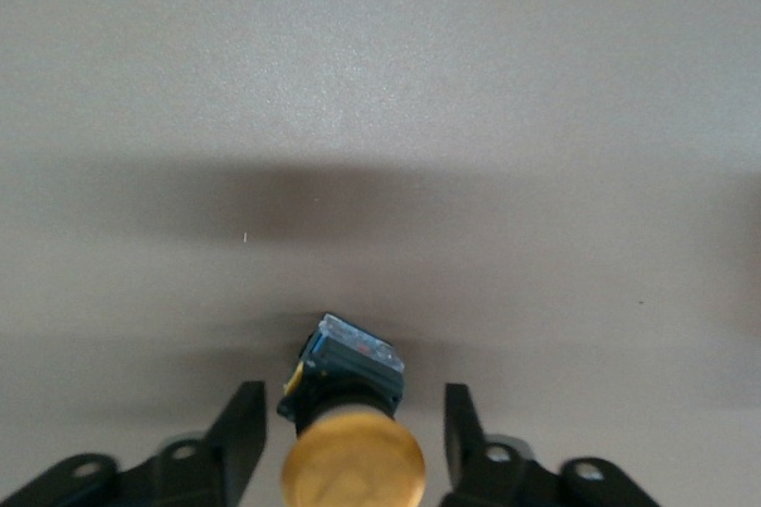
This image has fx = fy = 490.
Question: The yellow button seen at column 352, row 463 within 0.023 meters of the fingers' ends? Write 1 for yes and 0 for no.
Answer: 0

